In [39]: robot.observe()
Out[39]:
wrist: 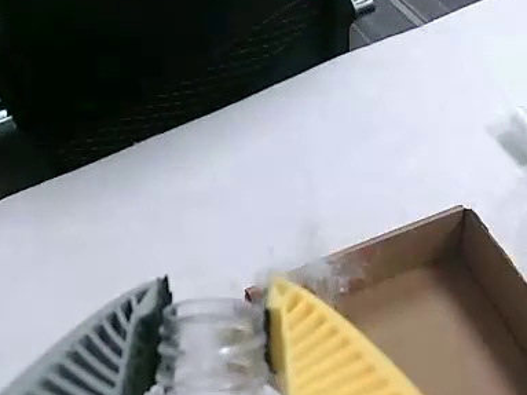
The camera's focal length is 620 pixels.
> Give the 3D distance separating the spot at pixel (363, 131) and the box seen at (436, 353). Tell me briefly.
I'd say 19.0 centimetres.
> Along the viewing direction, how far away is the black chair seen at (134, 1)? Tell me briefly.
I'd say 63.0 centimetres.
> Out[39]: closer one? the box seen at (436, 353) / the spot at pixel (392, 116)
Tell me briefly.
the box seen at (436, 353)
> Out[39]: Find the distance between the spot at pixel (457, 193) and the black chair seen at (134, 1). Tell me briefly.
Looks like 37.8 centimetres.
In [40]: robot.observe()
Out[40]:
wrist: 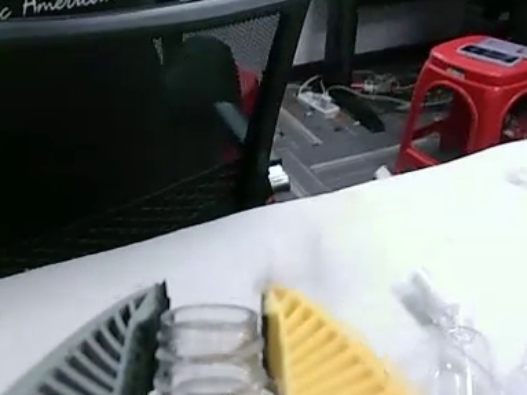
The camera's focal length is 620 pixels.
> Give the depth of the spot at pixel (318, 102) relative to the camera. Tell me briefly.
Somewhere near 214.2 centimetres.
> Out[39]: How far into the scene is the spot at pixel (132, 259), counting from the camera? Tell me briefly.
About 49.1 centimetres from the camera.
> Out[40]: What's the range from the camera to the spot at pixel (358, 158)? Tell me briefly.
I'd estimate 186.2 centimetres.
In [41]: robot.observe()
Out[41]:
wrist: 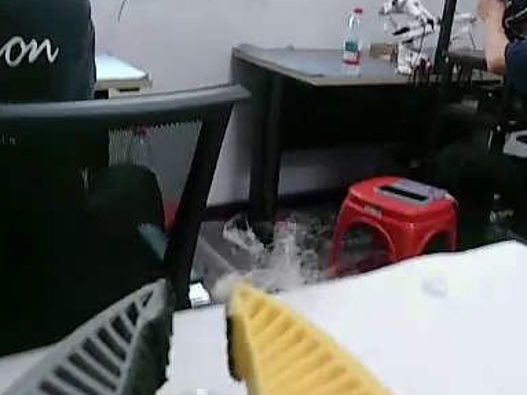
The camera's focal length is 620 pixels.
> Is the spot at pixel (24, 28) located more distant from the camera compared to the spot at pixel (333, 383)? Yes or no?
yes
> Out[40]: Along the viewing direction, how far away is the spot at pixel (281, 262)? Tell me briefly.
49.8 centimetres or so.
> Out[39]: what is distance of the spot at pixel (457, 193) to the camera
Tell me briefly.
About 46.6 centimetres from the camera.
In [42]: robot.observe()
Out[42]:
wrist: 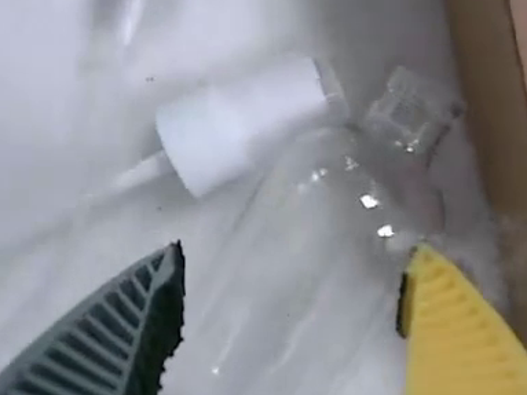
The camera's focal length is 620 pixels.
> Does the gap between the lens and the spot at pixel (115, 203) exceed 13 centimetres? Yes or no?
yes
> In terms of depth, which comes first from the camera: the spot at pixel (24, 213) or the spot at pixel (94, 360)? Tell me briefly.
Looks like the spot at pixel (94, 360).
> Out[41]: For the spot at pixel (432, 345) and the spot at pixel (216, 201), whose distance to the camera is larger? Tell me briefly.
The more distant is the spot at pixel (216, 201).
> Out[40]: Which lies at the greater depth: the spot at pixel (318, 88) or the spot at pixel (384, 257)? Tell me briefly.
The more distant is the spot at pixel (318, 88).
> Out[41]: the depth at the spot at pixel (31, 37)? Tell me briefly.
It's 65.8 centimetres away.
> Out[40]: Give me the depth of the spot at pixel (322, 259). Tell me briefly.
Roughly 49.9 centimetres from the viewpoint.
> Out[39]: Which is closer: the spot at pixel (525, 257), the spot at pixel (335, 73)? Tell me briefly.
The spot at pixel (525, 257) is nearer.
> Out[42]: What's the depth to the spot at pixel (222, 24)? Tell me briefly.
15.7 centimetres, roughly.
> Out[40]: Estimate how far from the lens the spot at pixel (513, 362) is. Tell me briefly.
Estimated at 41.5 centimetres.
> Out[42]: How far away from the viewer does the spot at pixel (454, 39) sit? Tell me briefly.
15.3 centimetres, roughly.
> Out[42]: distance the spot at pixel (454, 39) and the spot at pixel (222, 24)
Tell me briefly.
approx 5.8 centimetres
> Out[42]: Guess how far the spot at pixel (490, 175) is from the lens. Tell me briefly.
Roughly 15.5 centimetres from the viewpoint.
